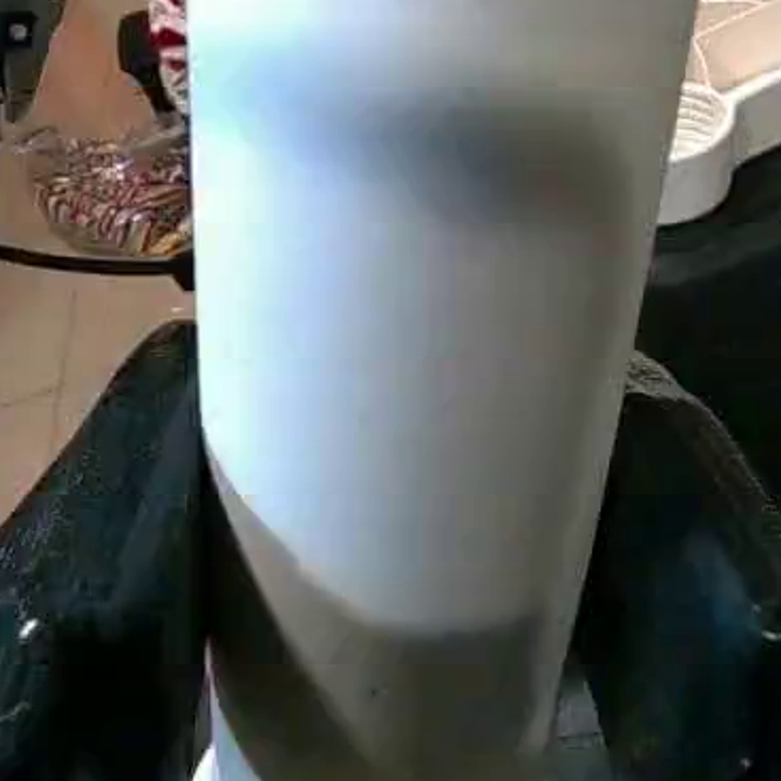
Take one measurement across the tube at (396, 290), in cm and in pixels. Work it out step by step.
Physical size ≈ 3.8 cm
Edges: (198, 290), (639, 290)
Size in pixels = 639 − 198 = 441 px
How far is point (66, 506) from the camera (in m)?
0.068
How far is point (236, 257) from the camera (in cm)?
6.9
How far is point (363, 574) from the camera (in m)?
0.074
